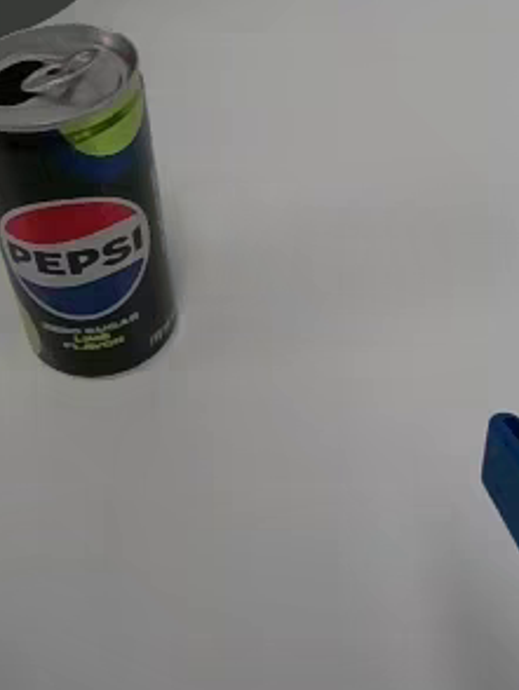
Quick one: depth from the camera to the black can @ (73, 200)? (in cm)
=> ~24.4 centimeters.
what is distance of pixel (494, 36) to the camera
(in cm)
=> ~42.9 centimeters.
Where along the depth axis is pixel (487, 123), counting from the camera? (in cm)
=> ~38.3 centimeters.
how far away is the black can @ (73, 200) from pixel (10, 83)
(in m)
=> ~0.037 meters.
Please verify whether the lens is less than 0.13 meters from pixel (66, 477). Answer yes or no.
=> No.
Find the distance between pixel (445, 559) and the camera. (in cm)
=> ~25.7 centimeters.
